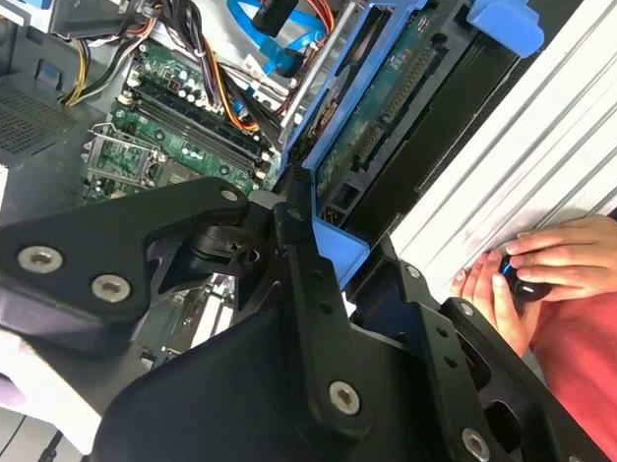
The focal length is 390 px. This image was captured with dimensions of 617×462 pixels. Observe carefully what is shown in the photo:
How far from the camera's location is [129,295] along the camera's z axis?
0.215ft

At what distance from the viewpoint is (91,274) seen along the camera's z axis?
0.215ft

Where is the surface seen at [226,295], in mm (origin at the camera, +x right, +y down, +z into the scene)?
(-107, 85, 513)

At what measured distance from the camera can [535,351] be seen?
709mm

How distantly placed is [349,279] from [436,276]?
1.345 ft

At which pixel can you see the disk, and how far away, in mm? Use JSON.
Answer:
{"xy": [387, 112], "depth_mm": 113}

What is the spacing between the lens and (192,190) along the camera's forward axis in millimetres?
101

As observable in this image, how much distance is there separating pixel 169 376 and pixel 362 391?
31 millimetres

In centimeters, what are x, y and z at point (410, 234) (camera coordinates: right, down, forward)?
(12.6, 0.4, 48.2)

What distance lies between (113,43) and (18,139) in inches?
5.16

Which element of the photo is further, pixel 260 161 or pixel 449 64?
pixel 260 161

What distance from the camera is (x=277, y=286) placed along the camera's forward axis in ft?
0.297

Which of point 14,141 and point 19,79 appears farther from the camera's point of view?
point 19,79

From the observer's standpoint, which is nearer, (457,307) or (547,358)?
(457,307)

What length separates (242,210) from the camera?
0.109 meters

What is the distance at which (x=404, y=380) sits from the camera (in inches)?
3.21

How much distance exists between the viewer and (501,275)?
1.439 feet

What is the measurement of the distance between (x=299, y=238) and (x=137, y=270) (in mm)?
44
